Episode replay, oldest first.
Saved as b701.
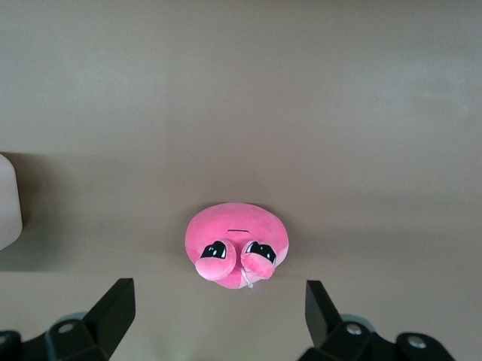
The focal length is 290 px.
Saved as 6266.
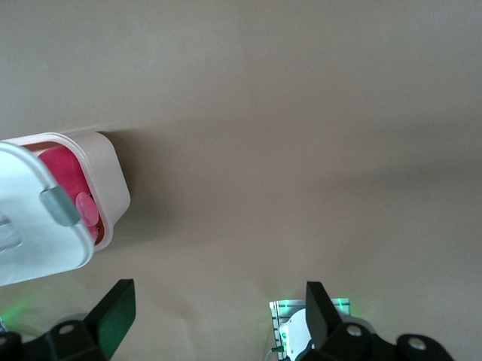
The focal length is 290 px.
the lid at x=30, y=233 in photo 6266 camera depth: 425 millimeters
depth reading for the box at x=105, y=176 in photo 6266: 558 millimeters
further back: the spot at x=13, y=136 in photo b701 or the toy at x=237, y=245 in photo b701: the spot at x=13, y=136 in photo b701
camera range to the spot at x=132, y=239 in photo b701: 611 millimeters
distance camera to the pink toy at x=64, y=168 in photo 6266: 496 millimeters
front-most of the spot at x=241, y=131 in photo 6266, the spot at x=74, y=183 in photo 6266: the spot at x=74, y=183 in photo 6266
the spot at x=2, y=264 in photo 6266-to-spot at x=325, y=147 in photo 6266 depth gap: 134 millimeters
